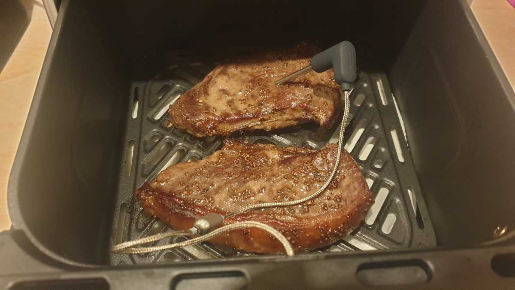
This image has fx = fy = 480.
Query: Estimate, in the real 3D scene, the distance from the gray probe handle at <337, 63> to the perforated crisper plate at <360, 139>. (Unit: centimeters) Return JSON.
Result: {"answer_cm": 7.3}
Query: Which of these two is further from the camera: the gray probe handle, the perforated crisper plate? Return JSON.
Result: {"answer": "perforated crisper plate"}
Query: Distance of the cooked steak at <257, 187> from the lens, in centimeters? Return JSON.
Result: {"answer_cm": 31.0}
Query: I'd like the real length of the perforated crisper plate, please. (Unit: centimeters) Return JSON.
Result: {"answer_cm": 21.2}
